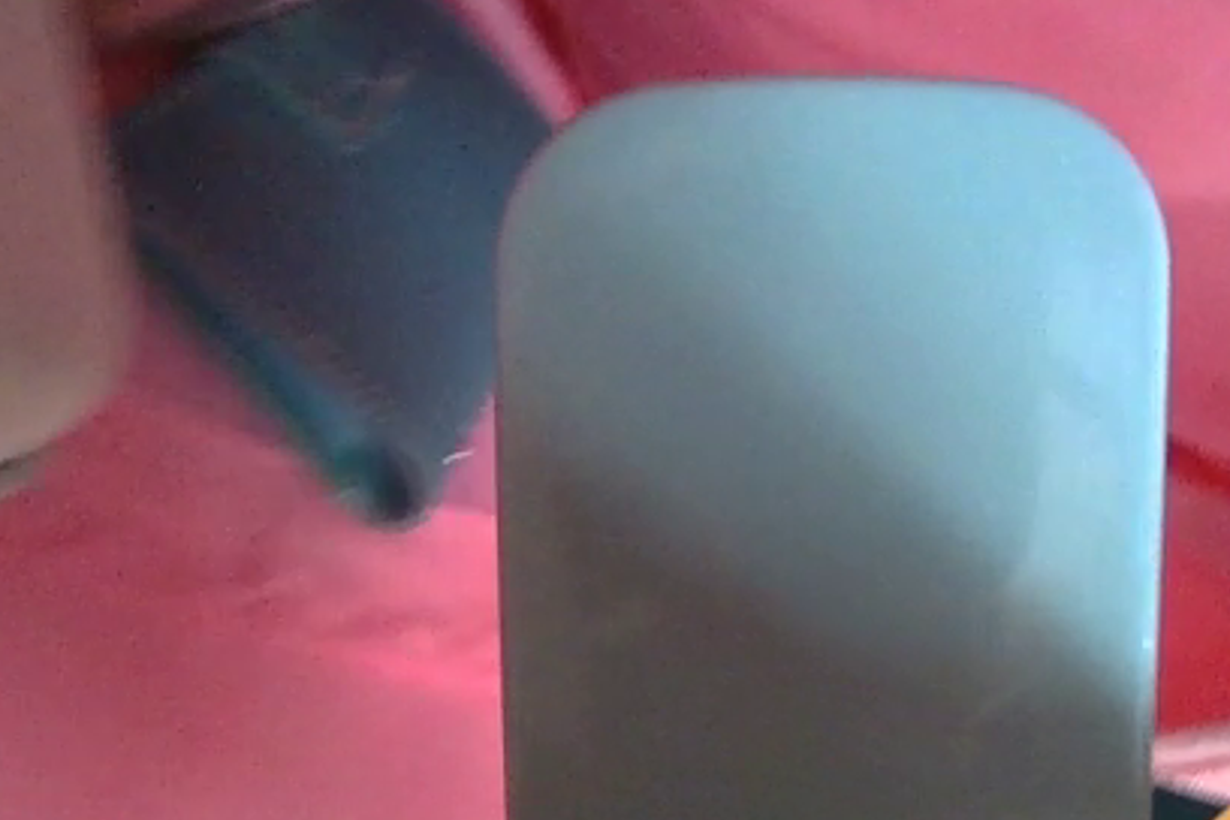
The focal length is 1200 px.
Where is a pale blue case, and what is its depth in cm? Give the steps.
Pixel: (830, 652)
Opposite edges: (504, 634), (1156, 634)
Size in pixels = 1156 - 504 = 652 px
Actual size ≈ 3.4 cm
Depth = focal length * actual size / size in pixels = 1200 * 3.4 / 652 = 6.3 cm
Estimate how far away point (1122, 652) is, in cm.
6.2
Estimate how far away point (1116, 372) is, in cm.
6.2
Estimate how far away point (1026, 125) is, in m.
0.061
